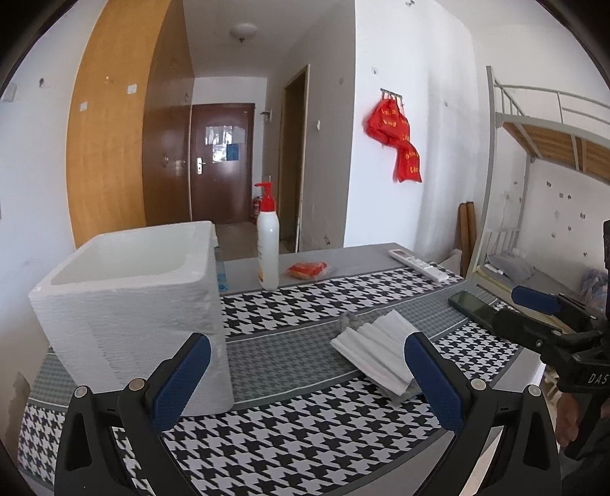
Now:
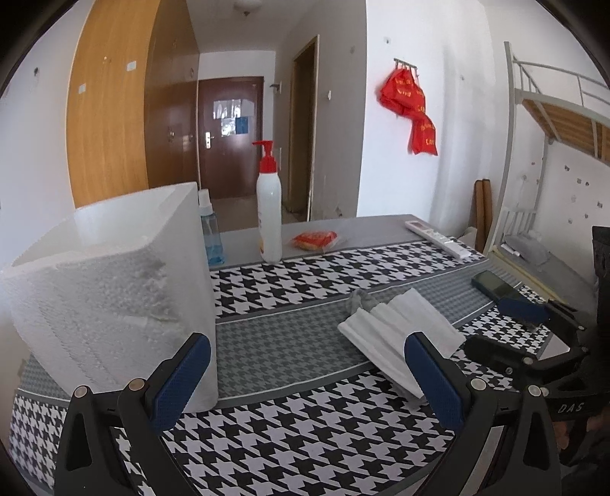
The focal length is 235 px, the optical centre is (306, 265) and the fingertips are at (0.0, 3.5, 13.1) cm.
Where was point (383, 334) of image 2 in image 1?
[369, 348]
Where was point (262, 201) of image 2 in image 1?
[262, 236]
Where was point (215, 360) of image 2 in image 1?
[227, 370]
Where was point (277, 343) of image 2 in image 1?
[280, 357]
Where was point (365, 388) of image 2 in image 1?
[355, 391]
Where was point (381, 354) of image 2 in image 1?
[367, 363]
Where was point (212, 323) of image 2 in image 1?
[223, 342]
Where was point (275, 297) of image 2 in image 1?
[275, 319]
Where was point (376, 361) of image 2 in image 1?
[364, 369]
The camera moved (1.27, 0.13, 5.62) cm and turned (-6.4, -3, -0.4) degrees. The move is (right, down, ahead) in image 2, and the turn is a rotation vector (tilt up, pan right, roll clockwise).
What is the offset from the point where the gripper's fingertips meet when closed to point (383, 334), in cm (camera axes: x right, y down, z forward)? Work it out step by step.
Same point in image 1: (369, 348)
Lens distortion: too large to triangulate
Depth by eye ≈ 23.1 cm
Right of the camera ≈ 8.1 cm
Down from the camera ≈ 7.3 cm
From the fingertips = (right, down, depth) − fingertips = (8.1, 7.3, 23.1) − (0.0, 3.5, 13.1) = (8.1, 3.8, 10.0) cm
Between the fingers? no
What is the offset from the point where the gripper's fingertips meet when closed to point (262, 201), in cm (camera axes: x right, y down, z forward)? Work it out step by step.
Same point in image 1: (262, 236)
Lens distortion: too large to triangulate
Depth by eye ≈ 34.4 cm
Right of the camera ≈ -6.8 cm
Down from the camera ≈ -9.7 cm
From the fingertips = (right, down, depth) − fingertips = (-6.8, -9.7, 34.4) − (0.0, 3.5, 13.1) = (-6.8, -13.2, 21.3) cm
Between the fingers? no
